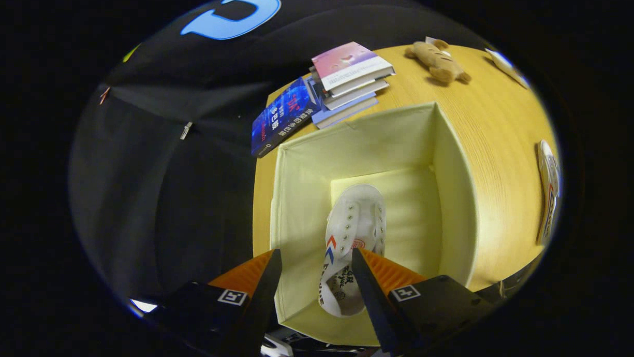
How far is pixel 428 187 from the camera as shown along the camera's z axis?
0.768 ft

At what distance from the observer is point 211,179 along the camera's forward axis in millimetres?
716

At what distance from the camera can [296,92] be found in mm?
409

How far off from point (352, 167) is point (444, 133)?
0.538 feet

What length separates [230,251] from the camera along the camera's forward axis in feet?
2.18

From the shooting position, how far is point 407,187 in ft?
0.84

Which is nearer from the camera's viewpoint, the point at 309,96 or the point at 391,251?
the point at 391,251

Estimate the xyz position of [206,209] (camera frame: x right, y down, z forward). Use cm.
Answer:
(-51.4, 15.9, 65.5)

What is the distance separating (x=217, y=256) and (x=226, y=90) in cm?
89.0

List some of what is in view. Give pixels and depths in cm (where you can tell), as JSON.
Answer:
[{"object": "wooden table", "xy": [498, 148]}, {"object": "brown plush toy", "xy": [437, 60]}, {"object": "dark blue book", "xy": [283, 118], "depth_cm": 41.5}, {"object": "open storage box", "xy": [454, 163], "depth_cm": 12.3}]

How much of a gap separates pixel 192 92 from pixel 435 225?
101.8 cm

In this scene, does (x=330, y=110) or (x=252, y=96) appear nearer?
(x=330, y=110)

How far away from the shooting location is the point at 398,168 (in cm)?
26.7

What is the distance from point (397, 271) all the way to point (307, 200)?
0.17 metres

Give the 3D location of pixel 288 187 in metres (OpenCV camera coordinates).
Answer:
(-0.036, 0.013, 0.213)

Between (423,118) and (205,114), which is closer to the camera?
(423,118)

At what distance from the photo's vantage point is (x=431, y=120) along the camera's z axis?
14.3 centimetres

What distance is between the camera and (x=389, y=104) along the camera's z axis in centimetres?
33.4
